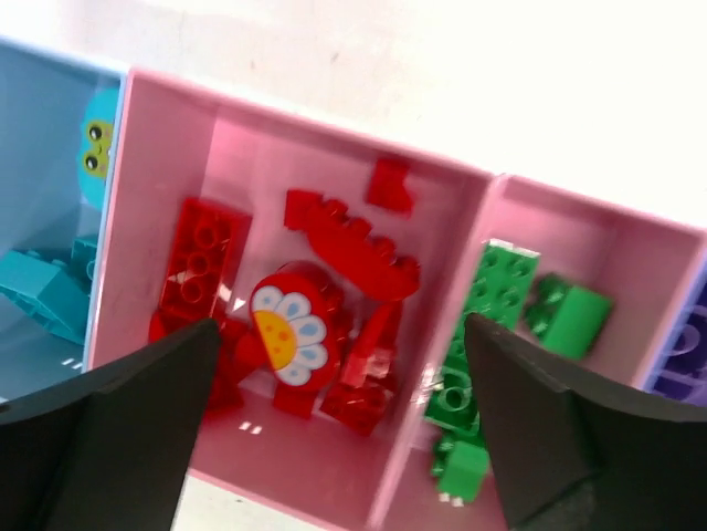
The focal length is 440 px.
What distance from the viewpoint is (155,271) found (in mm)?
226

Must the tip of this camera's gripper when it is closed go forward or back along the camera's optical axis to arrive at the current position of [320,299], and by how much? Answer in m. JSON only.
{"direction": "forward", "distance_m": 0.063}

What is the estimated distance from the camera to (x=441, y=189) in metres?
0.223

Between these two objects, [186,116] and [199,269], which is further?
[199,269]

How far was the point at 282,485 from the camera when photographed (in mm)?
205

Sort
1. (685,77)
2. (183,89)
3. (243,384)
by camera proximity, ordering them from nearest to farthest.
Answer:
(183,89) → (685,77) → (243,384)

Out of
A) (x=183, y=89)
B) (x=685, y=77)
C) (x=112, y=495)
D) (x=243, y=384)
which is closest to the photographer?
(x=112, y=495)

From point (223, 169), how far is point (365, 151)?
8.0 centimetres

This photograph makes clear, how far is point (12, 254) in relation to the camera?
22.0 cm

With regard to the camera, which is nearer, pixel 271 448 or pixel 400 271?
pixel 400 271

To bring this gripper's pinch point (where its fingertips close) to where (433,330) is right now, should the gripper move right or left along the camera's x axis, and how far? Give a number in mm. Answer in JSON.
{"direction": "right", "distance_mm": 38}

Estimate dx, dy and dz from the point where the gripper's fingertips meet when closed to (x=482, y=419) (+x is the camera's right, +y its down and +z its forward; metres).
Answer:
(0.043, 0.026, -0.018)

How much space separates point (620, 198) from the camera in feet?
0.702

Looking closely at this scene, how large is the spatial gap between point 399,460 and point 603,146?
0.177m

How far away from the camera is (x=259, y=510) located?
286 millimetres

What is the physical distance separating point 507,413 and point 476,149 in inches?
5.93

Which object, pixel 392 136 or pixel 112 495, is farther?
pixel 392 136

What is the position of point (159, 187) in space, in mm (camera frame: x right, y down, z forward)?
(-92, -38, 204)

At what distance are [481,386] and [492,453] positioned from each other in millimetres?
19

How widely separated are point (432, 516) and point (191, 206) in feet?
0.643

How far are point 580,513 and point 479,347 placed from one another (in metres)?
0.060

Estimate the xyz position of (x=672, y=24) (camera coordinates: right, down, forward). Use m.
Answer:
(0.145, -0.112, 0.198)

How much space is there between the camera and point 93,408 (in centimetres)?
8.0

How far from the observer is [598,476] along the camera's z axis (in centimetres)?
6.7

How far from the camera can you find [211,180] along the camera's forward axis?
0.794 feet

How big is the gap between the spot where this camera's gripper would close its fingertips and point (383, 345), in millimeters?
68

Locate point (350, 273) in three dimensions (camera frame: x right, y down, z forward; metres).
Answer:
(-0.002, 0.002, 0.208)
